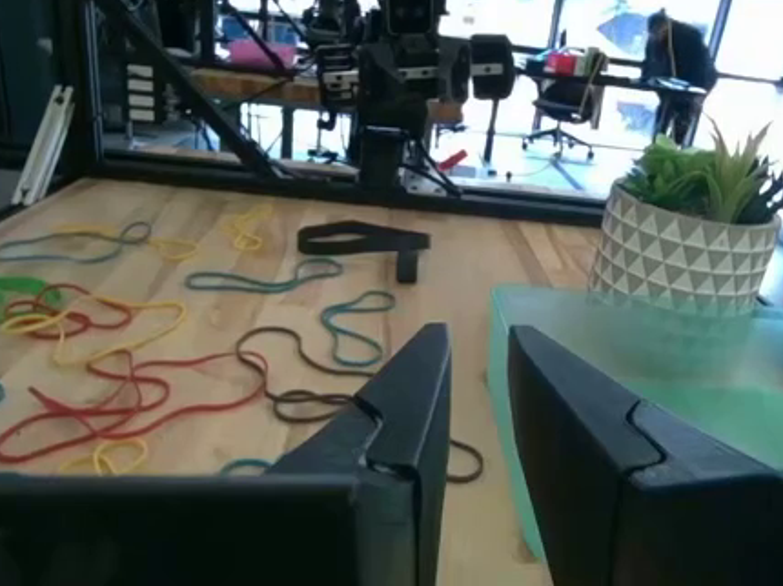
<question>What lateral offset do the fingertips have to make up to be aligned with the mint-green bin at pixel 769,377 in centimeters?</question>
<answer>right: 24.5</answer>
<question>Give the along-axis distance from the fingertip plane to the mint-green bin at pixel 769,377. Report lengths in centimeters. Leave out the unit.</question>
<answer>29.5</answer>
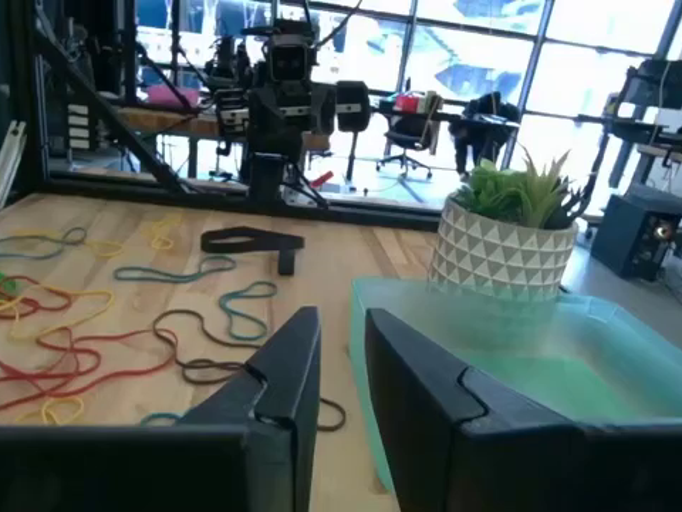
<question>What lateral offset do the fingertips have to make up to be aligned with the mint-green bin at pixel 569,349 in centimeters?</question>
<answer>right: 24.5</answer>
<question>Give the along-axis distance from the fingertip plane to the white patterned plant pot at pixel 499,258. Report lengths in centimeters. Leave out the unit.</question>
<answer>30.5</answer>
